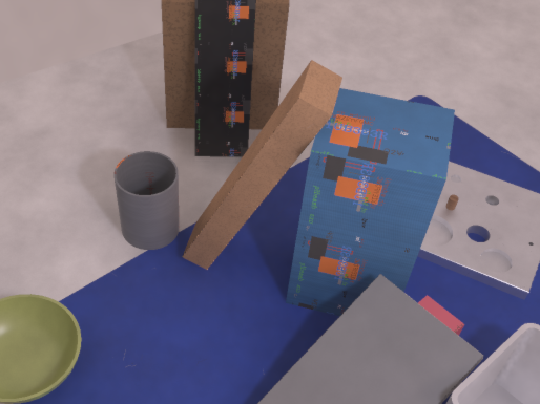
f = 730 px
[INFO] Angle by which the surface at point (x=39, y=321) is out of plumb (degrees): 47
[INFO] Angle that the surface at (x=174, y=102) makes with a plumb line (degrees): 0
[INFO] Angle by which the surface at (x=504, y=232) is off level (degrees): 0
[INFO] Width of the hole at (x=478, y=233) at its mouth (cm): 2.4
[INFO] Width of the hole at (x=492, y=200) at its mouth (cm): 1.5
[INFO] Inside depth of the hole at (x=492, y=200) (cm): 1.1
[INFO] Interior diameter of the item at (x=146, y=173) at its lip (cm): 5.9
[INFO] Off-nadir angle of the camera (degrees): 43
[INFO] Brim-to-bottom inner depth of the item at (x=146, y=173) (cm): 7.9
